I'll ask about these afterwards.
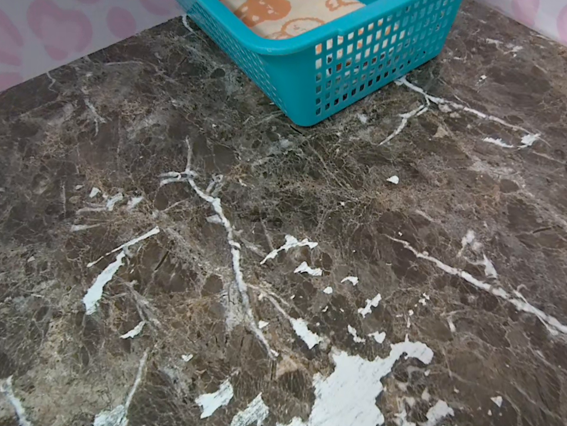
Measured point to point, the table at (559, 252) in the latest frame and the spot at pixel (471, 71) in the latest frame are 9in apart.
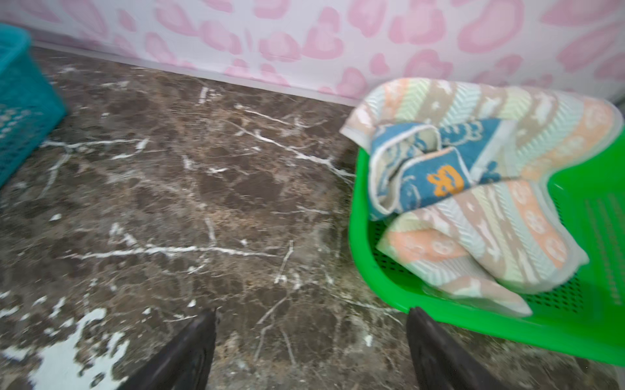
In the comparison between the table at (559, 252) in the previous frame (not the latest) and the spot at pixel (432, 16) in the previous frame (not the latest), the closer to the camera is the table at (559, 252) in the previous frame (not the latest).
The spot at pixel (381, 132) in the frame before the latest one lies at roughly 15in from the camera.
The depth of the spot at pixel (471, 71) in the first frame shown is 16in.
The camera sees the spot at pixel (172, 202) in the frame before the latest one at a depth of 15in.
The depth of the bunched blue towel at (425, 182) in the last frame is 11in.
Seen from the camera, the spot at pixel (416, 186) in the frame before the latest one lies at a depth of 13in.
